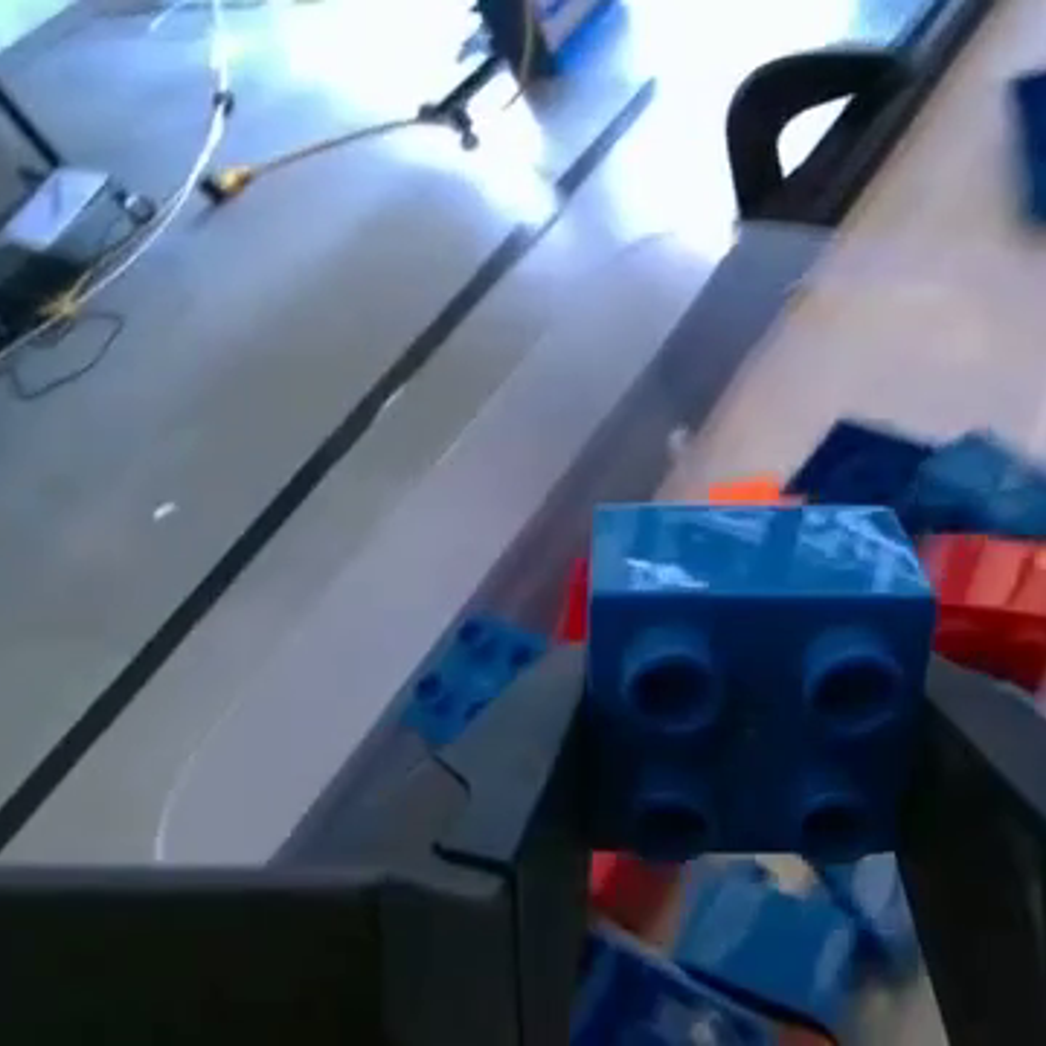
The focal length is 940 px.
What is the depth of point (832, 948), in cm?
16.7
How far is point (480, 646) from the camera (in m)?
0.223
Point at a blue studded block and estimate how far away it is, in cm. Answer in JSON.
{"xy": [489, 652], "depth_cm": 22.4}
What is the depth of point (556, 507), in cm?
27.4
